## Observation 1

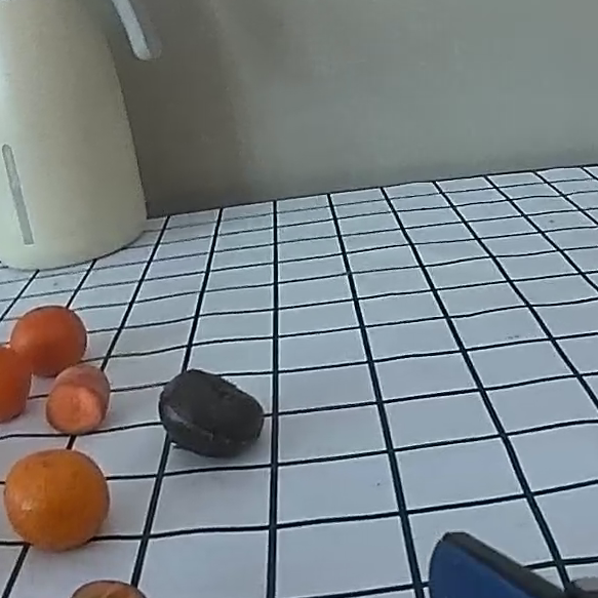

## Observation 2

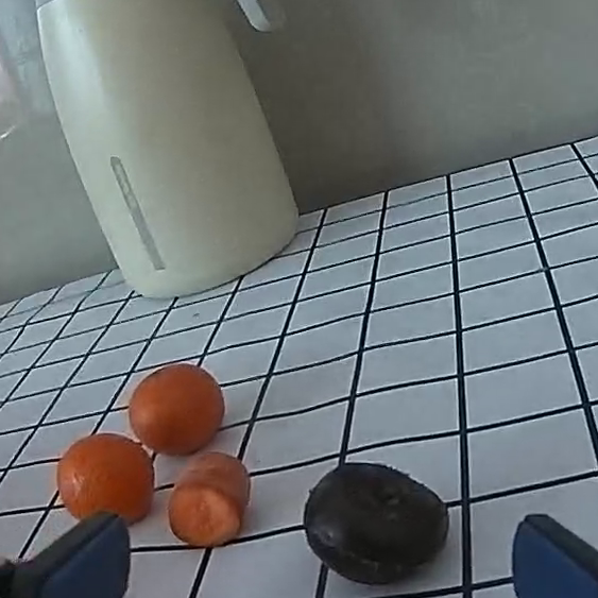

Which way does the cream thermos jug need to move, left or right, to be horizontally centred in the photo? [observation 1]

right

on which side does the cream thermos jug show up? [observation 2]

left

